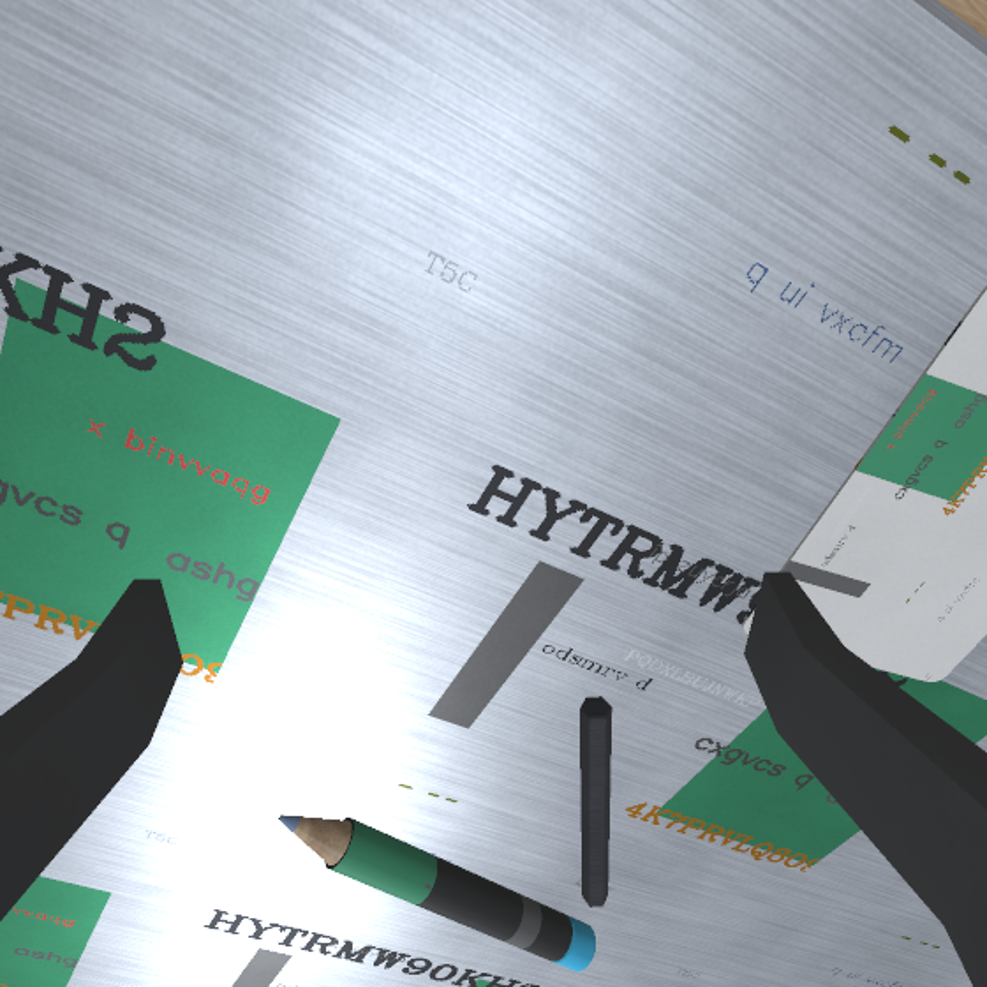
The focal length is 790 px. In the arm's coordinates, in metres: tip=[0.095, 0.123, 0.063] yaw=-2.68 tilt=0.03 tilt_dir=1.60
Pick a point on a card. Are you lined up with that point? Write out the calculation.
Card: pixel (912, 524)
Going straight down, the gripper lands at: (467, 540)
Error right in the image ≈ 0.091 m
Error up in the image ≈ 0.005 m
Image right, in the arm's axes = (cos(yaw), sin(yaw)) = (cos(-2.68), sin(-2.68)) = (-0.895, -0.445)
Image up, in the arm's axes = (-sin(yaw), cos(yaw)) = (0.445, -0.895)
Move = error right × image right + error up × image up = 0.091 × (-0.895, -0.445) + 0.005 × (0.445, -0.895) = (-0.079, -0.045) m
Goal = tip + move = (0.095, 0.123) + (-0.079, -0.045) = (0.016, 0.078) m
Length of the move = √((-0.079)² + (-0.045)²) = 0.091 m
Lined up (within 0.02 m)? 0.091 ≥ 0.02, so no
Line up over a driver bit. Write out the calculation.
Driver bit: pixel (594, 797)
Going straight down, the gripper lands at: (467, 540)
Error right in the image ≈ 0.032 m
Error up in the image ≈ -0.076 m
Image right, in the arm's axes = (cos(yaw), sin(yaw)) = (cos(-2.68), sin(-2.68)) = (-0.895, -0.445)
Image up, in the arm's axes = (-sin(yaw), cos(yaw)) = (0.445, -0.895)
Move = error right × image right + error up × image up = 0.032 × (-0.895, -0.445) + (-0.076) × (0.445, -0.895) = (-0.062, 0.054) m
Goal = tip + move = (0.095, 0.123) + (-0.062, 0.054) = (0.033, 0.177) m
Length of the move = √((-0.062)² + 0.054²) = 0.082 m
Lined up before the move (within 0.02 m)? 0.082 ≥ 0.02, so no
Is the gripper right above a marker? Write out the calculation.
Marker: pixel (445, 889)
Going straight down, the gripper lands at: (467, 540)
Error right in the image ≈ -0.006 m
Error up in the image ≈ -0.111 m
Image right, in the arm's axes = (cos(yaw), sin(yaw)) = (cos(-2.68), sin(-2.68)) = (-0.895, -0.445)
Image up, in the arm's axes = (-sin(yaw), cos(yaw)) = (0.445, -0.895)
Move = error right × image right + error up × image up = -0.006 × (-0.895, -0.445) + (-0.111) × (0.445, -0.895) = (-0.044, 0.102) m
Goal = tip + move = (0.095, 0.123) + (-0.044, 0.102) = (0.051, 0.225) m
Length of the move = √((-0.044)² + 0.102²) = 0.111 m
Lined up (within 0.02 m)? 0.111 ≥ 0.02, so no
